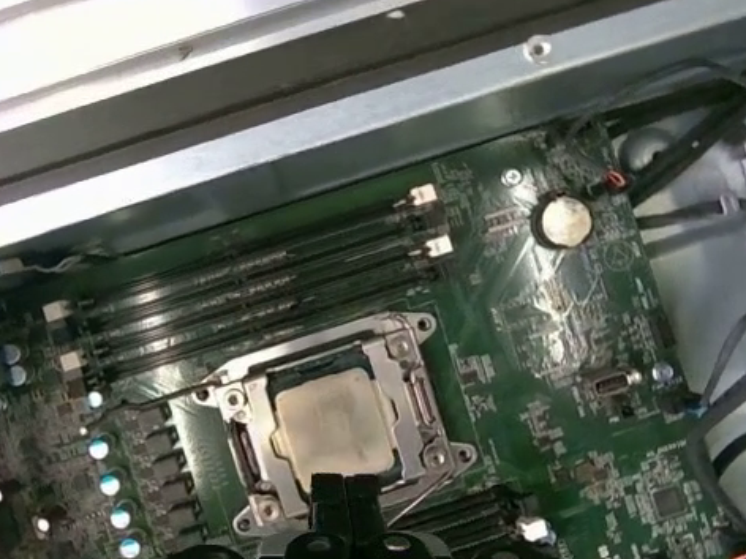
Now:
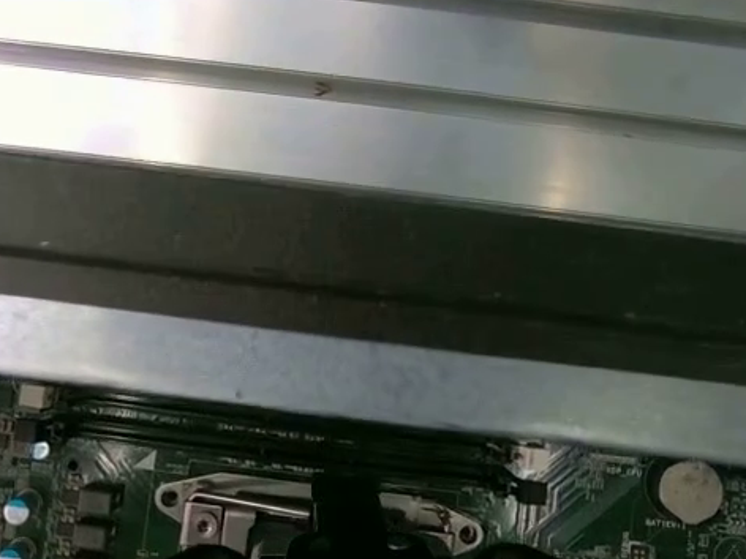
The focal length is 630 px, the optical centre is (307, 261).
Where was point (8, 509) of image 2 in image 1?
[92, 449]
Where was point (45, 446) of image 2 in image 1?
[97, 395]
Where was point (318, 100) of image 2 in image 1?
[184, 60]
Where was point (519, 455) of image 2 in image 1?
[430, 249]
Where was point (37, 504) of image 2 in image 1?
[111, 440]
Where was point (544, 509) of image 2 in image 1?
[474, 283]
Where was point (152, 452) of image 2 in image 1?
[175, 367]
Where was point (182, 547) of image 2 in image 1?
[226, 421]
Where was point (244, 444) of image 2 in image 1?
[237, 331]
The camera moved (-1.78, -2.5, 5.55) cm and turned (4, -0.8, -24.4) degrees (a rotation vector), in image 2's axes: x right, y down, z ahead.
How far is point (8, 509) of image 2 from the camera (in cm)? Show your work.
Same point in image 1: (92, 449)
Lens distortion: small
Without the rotation = (92, 449) rotated by (-4, 0.8, 24.4) degrees = (29, 389)
Shift in y = 389 - 509 = -120 px
Pixels from centre = 389 - 261 = 128 px
Depth = (focal length · move down - pixels from centre · move ahead) / shift = (630 · (-2.5) - 128 · 5.55) / (-120) = (-1575 - 710.4) / (-120) = -2285.4 / (-120) = 19.0 cm
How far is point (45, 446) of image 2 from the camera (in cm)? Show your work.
Same point in image 1: (97, 395)
Lens distortion: small
Without the rotation = (97, 395) rotated by (-4, 0.8, 24.4) degrees = (58, 341)
Shift in y = 341 - 446 = -105 px
Pixels from centre = 341 - 261 = 80 px
Depth = (focal length · move down - pixels from centre · move ahead) / shift = (630 · (-2.5) - 80 · 5.55) / (-105) = (-1575 - 444) / (-105) = -2019 / (-105) = 19.2 cm
